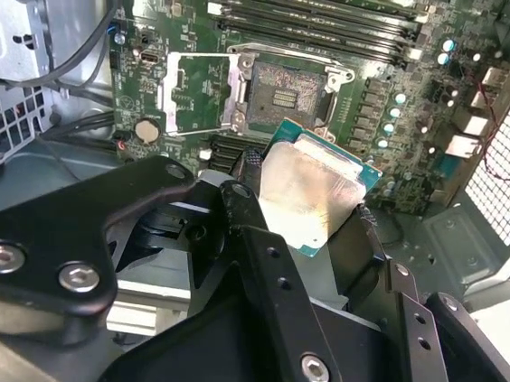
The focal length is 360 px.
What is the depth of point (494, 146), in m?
0.274
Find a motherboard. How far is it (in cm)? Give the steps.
Location: (373, 74)
Opposite edges: (115, 107), (486, 107)
Apparent span = 486 − 115 = 371 px
True span ≈ 30.8 cm
Distance = focal length × true span ÷ apparent span = 360 × 30.8 ÷ 371 = 29.9 cm
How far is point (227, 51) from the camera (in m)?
0.278
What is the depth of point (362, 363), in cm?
7.7
